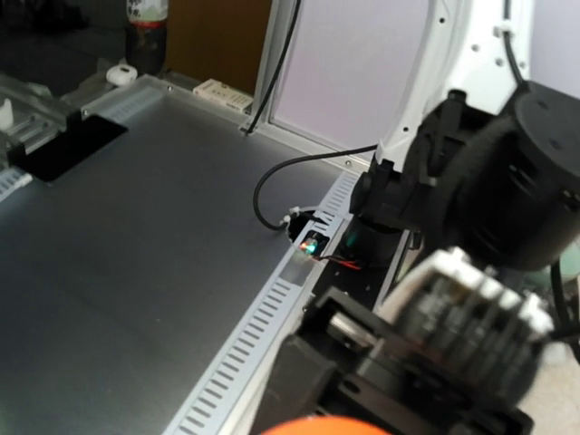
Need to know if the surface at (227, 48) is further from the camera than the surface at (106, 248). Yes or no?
yes
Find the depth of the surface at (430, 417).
6.0 in
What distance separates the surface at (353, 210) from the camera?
19.8 in
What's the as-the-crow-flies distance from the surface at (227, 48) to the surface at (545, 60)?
37.4 in
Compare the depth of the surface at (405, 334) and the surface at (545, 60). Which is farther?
the surface at (545, 60)
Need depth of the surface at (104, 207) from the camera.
21.7 in
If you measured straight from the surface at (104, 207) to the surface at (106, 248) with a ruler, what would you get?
2.8 in
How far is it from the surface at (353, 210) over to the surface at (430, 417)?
14.2 in
